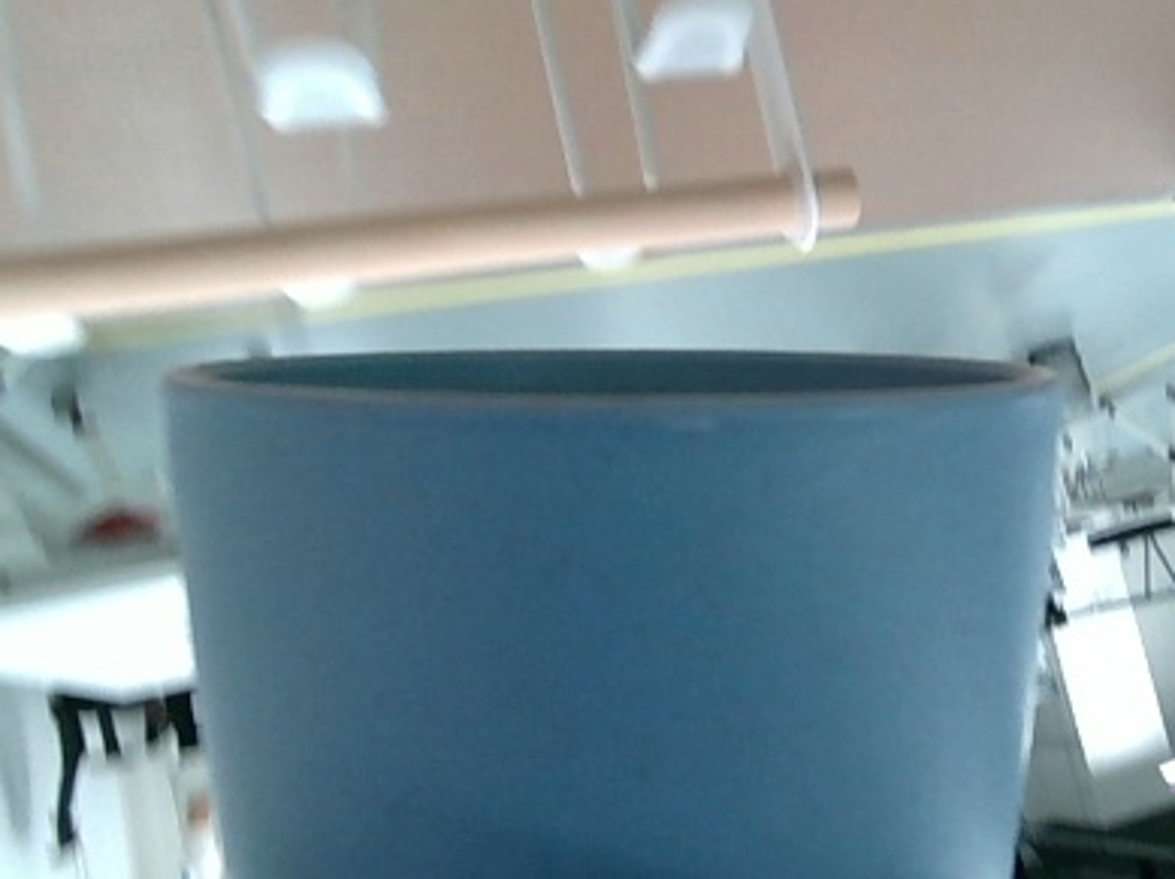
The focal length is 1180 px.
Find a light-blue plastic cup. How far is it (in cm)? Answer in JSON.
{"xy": [617, 663], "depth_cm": 7.8}
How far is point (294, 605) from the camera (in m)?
0.083
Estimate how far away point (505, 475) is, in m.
0.075
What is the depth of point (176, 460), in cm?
9.2
